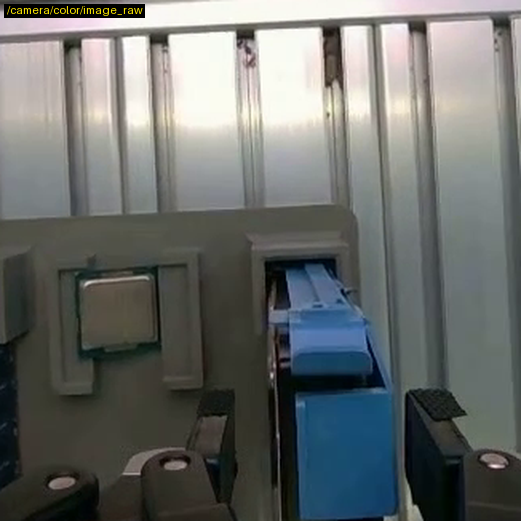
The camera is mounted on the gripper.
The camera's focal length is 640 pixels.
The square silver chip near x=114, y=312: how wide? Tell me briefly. Maybe 3.2 centimeters.
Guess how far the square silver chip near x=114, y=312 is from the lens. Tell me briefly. 27.2 centimeters, roughly.
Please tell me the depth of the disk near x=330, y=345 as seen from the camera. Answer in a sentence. I'd say 13.2 centimeters.
